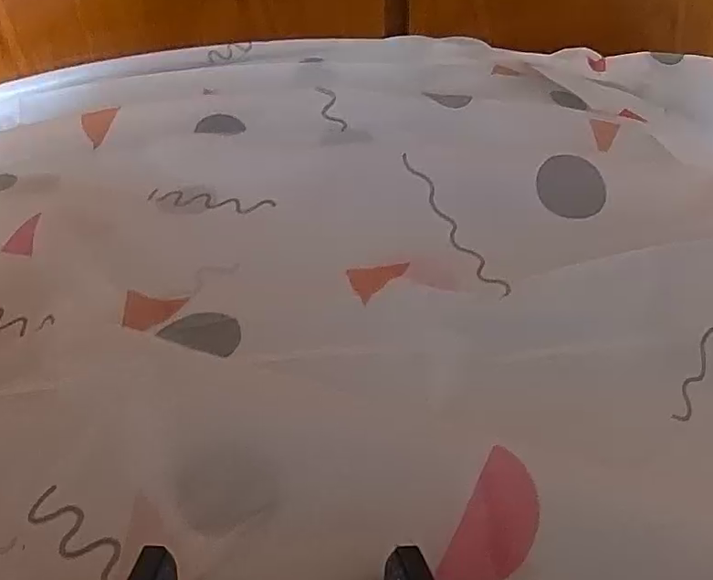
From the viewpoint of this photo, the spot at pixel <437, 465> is 14 cm away.
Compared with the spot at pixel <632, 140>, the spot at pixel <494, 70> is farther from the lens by 9 cm.
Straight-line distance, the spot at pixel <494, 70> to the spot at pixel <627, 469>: 35 cm.
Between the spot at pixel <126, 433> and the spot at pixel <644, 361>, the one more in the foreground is the spot at pixel <126, 433>.
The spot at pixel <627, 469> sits 15 cm from the camera.
